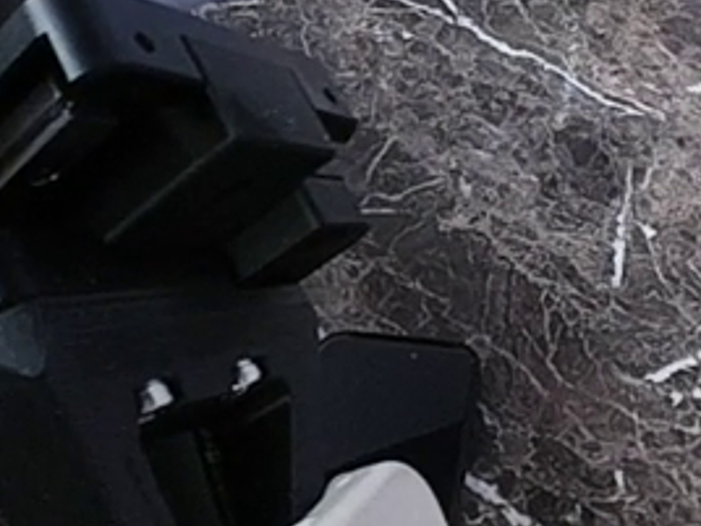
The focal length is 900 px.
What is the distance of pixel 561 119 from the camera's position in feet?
1.651

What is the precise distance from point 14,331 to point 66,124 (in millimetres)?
23

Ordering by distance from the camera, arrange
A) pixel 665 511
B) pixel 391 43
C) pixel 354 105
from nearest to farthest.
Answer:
1. pixel 665 511
2. pixel 354 105
3. pixel 391 43

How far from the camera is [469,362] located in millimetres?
388

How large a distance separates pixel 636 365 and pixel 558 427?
0.049m

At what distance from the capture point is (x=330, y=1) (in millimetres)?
613

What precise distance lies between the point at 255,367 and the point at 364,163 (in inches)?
14.82

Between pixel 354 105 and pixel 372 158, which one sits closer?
pixel 372 158

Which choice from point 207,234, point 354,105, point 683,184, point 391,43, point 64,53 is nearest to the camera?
point 64,53

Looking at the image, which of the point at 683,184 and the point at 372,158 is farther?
the point at 372,158

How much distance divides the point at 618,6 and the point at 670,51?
0.192ft

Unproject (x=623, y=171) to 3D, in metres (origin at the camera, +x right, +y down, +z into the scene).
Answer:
(0.148, -0.049, 0.470)

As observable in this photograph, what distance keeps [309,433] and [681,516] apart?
0.259 metres

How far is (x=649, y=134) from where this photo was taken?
48.6 cm

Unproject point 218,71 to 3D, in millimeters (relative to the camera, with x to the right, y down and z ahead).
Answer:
(-16, -23, 105)

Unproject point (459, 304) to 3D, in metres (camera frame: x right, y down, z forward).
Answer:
(0.051, 0.020, 0.423)

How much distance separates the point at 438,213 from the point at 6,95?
38.1 cm

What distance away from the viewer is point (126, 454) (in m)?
0.098

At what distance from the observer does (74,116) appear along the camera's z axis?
0.302 ft

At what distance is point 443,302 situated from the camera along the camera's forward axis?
424mm

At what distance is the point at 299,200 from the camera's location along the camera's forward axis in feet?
0.414

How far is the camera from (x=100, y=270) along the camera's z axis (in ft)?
0.348

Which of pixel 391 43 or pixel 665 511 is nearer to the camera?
pixel 665 511
